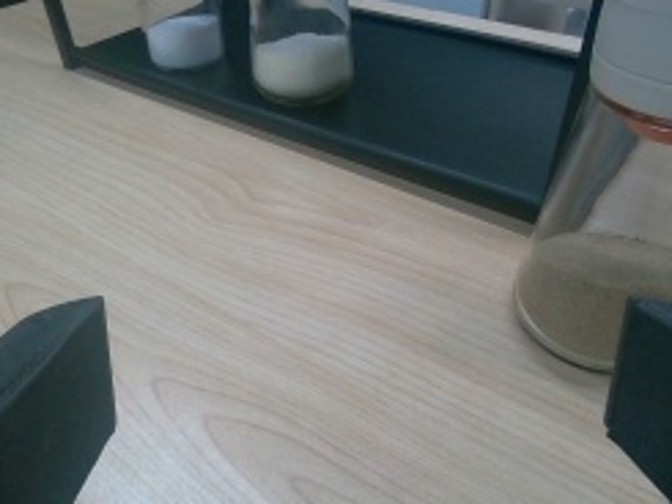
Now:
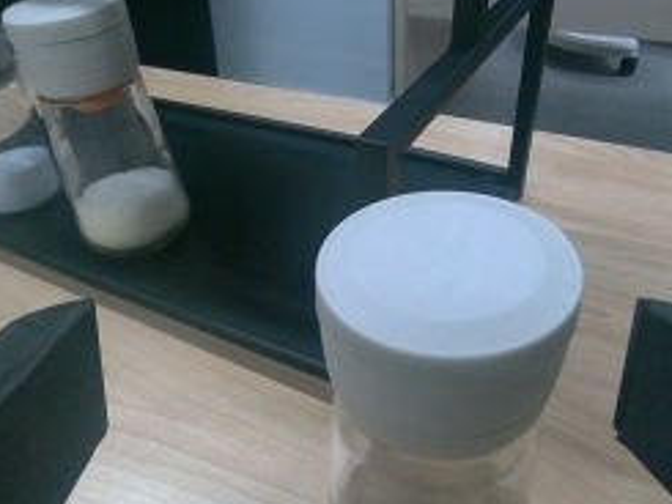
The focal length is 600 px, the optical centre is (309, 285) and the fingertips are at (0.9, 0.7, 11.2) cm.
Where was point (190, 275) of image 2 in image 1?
[356, 123]
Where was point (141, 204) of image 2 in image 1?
[318, 55]
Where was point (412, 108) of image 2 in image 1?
out of view
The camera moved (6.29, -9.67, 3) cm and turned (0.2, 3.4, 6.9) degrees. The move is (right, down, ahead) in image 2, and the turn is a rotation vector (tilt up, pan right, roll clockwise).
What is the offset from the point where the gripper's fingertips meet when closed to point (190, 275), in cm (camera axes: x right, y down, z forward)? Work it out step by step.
Match in image 1: (356, 123)
Lens distortion: small
Corrected for the turn = (356, 123) rotated by (-0.2, -3.4, -6.9) degrees = (301, 123)
Parallax in y = 123 - 275 = -152 px
Pixels from centre = 123 - 285 = -162 px
Depth = (focal length * move down - pixels from centre * move ahead) / parallax = (600 * (-9.67) - (-162) * 3) / (-152) = (-5802 - (-486)) / (-152) = -5316 / (-152) = 35.0 cm
Right of the camera = (x - centre x) * depth / focal length = (190 - 309) * 35.0 / 600 = -6.9 cm
Down from the camera = (y - centre y) * depth / focal length = (275 - 285) * 35.0 / 600 = -0.6 cm
Offset = (right, down, depth) - fingertips = (-6.9, -0.6, 35.0) - (0.9, 0.7, 11.2) = (-7.8, -1.3, 23.8) cm
Is that point where the fingertips would close? no
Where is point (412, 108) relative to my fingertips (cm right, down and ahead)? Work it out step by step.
Match in image 1: out of view, so can't triangulate
Depth by eye ≈ 18.1 cm
Right of the camera = (x - centre x) * depth / focal length = (412 - 309) * 18.1 / 600 = 3.1 cm
Down from the camera = (y - centre y) * depth / focal length = (108 - 285) * 18.1 / 600 = -5.3 cm
Offset = (right, down, depth) - fingertips = (3.1, -5.3, 18.1) - (0.9, 0.7, 11.2) = (2.2, -6.0, 6.9) cm
Is that point where the fingertips would close? no
